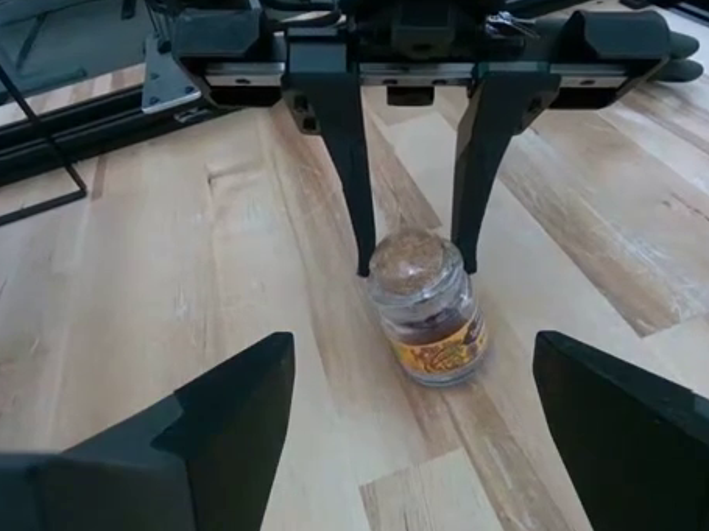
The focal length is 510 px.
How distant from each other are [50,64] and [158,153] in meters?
3.47

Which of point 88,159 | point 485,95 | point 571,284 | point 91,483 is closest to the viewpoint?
point 91,483

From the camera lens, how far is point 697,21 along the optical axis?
15.52 inches

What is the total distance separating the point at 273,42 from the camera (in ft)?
0.62

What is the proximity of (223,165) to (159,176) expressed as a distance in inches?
2.05

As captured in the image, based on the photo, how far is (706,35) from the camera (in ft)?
1.23

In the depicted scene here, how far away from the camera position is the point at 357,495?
7.61 inches

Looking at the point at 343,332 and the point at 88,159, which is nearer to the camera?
the point at 343,332

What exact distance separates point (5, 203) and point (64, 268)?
0.13m

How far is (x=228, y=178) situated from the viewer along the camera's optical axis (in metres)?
0.37

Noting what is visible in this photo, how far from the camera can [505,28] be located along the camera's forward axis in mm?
186

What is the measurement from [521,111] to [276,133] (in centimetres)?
25.6

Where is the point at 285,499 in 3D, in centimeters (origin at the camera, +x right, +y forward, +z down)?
(-2.7, 19.8, 9.2)

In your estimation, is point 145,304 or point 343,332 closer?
point 343,332

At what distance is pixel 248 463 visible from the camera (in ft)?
0.26

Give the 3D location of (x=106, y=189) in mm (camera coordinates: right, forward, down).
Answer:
(-190, 395, -59)

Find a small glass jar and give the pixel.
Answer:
(427,312)

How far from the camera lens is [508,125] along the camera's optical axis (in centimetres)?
18.6
